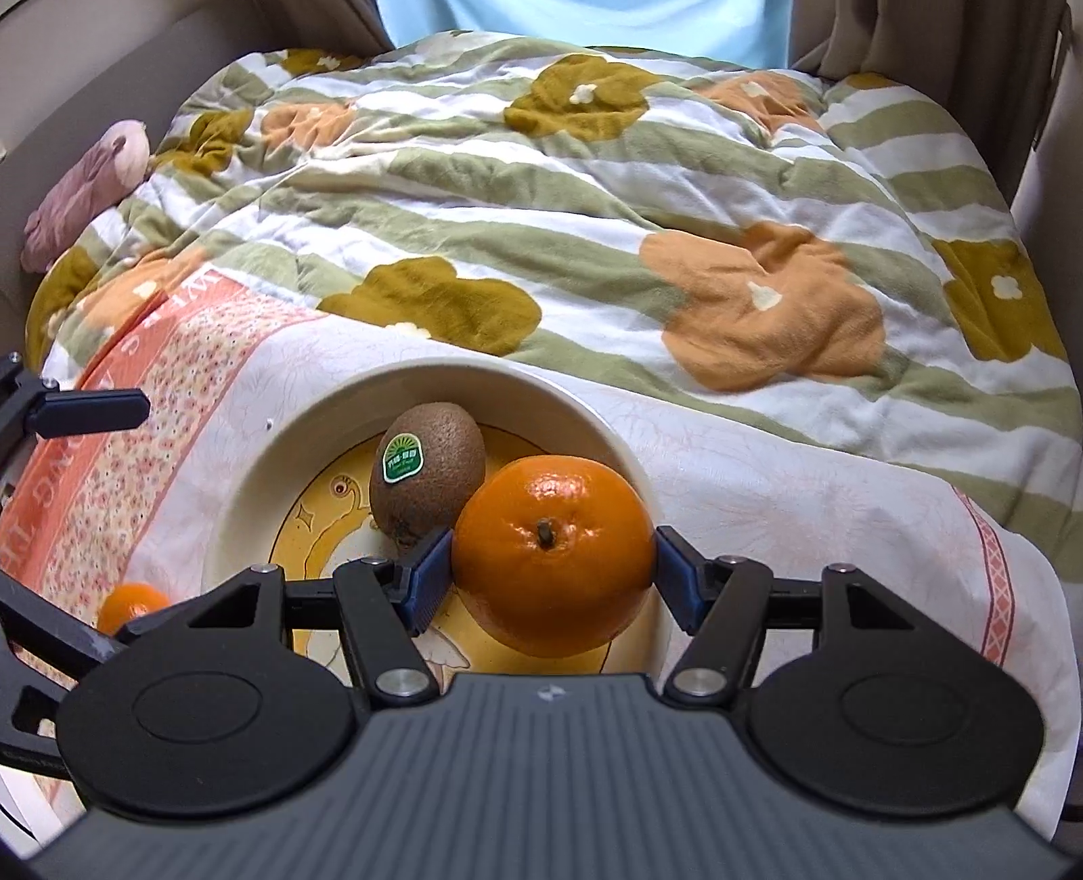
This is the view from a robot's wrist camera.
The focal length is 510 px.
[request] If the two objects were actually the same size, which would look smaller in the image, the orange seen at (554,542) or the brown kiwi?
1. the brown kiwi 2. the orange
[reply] 1
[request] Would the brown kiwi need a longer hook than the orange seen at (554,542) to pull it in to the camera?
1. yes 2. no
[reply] 1
